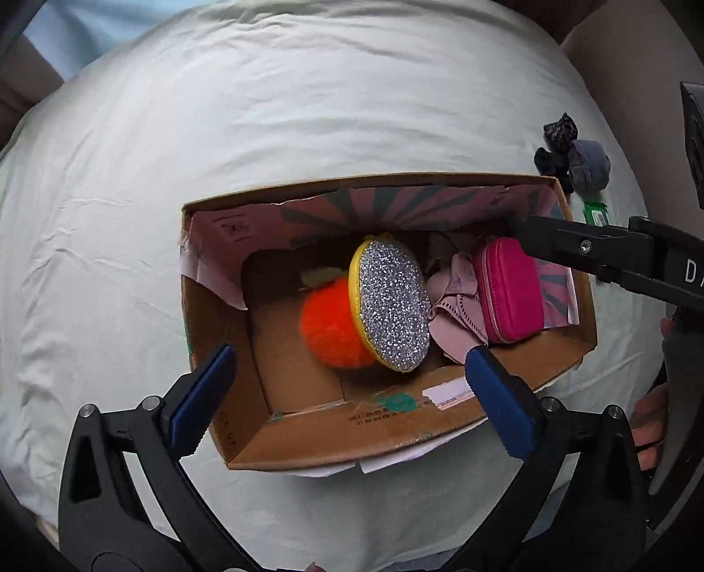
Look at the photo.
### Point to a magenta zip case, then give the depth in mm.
(511, 291), 207 millimeters

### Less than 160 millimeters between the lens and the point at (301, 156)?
No

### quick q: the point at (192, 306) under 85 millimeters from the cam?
No

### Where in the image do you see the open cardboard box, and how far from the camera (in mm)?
(352, 181), 162 millimeters

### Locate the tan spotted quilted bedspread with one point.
I don't see any tan spotted quilted bedspread in this image.

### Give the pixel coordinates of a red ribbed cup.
I don't see a red ribbed cup.

